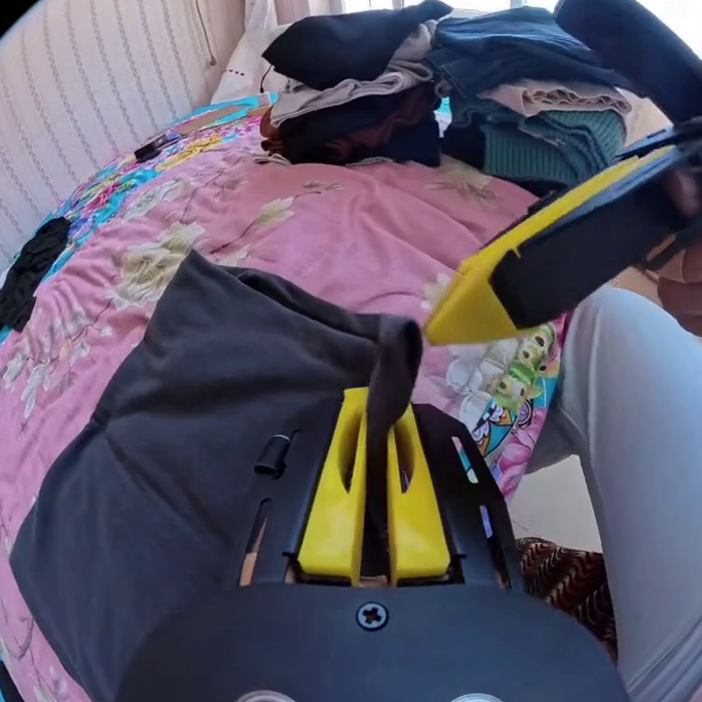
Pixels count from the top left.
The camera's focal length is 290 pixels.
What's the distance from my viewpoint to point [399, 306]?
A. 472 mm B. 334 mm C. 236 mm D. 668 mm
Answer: C. 236 mm
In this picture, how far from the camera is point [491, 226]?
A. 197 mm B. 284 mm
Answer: B. 284 mm
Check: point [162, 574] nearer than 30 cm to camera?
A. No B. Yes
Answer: B. Yes
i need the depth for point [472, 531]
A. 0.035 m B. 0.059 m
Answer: B. 0.059 m
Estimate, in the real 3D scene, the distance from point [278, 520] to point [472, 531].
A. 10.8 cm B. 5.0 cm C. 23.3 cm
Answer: B. 5.0 cm
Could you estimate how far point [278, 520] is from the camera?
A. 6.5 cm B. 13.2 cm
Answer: A. 6.5 cm
